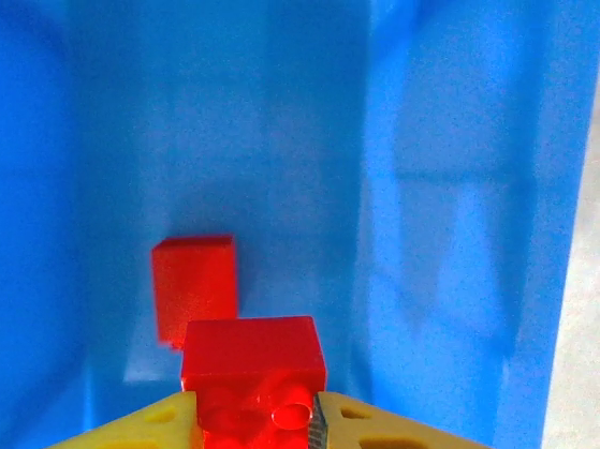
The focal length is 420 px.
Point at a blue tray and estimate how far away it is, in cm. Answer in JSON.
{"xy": [383, 149], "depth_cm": 16.8}
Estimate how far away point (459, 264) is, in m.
0.114
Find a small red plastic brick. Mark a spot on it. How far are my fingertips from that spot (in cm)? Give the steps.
Where the fingertips would meet: at (258, 417), depth ≈ 9.3 cm
Small red plastic brick: at (195, 272), depth ≈ 16.4 cm
Forward = object depth - fingertip depth = 16.4 - 9.3 = 7.1 cm
Right of the fingertips ≈ -2.3 cm
Down from the fingertips ≈ -3.0 cm
Straight-line distance = sqrt(forward^2 + right^2 + down^2) = sqrt(7.1^2 + (-2.3)^2 + (-3.0)^2) = 8.0 cm
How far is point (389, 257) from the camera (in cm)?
16.3
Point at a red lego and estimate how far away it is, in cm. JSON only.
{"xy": [254, 372], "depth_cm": 8.1}
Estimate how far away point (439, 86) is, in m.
0.125
